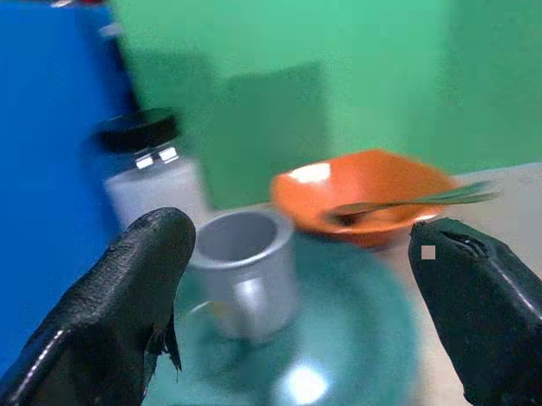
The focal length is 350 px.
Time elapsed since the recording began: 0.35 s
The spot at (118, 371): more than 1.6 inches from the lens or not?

Yep

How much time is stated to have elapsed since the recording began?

The stated elapsed time is 0.35 s.

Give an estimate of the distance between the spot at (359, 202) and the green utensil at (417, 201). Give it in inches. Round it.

4

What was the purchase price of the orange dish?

The photo cannot show that.

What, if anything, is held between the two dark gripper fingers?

The gripper does not appear to be holding anything.

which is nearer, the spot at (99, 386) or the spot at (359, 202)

spot at (99, 386)

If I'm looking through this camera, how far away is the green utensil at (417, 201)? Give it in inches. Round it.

14

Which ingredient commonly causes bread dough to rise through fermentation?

Yeast

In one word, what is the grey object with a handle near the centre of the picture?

Mug

